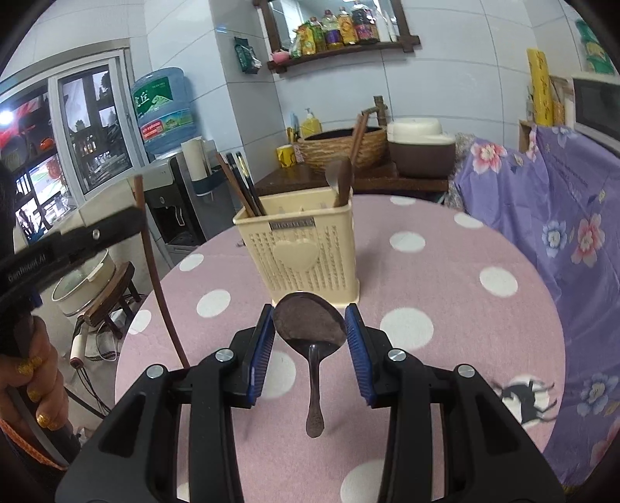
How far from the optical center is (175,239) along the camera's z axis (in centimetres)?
106.0

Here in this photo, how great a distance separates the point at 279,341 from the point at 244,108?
99.5 cm

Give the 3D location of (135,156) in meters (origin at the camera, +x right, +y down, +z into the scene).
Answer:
(-0.879, -0.474, 0.894)

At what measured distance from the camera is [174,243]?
1.049 meters

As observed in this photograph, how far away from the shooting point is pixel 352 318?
0.109 m

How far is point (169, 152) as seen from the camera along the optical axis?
2.706 ft

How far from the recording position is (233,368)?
7.6 cm

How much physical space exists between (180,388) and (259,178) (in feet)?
3.541

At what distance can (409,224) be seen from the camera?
483 millimetres

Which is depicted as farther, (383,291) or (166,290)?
(166,290)

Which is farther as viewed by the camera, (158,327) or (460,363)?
(158,327)

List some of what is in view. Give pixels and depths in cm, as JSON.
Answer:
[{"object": "spoon", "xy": [309, 325], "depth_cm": 11.9}]

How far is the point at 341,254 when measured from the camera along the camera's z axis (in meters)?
0.280

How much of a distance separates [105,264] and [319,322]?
0.766 meters

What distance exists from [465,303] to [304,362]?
23.6 cm

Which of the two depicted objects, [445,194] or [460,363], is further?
[445,194]

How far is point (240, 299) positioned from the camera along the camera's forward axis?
15.52 inches

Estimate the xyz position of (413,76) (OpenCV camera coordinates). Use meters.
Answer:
(0.484, -0.815, 0.818)
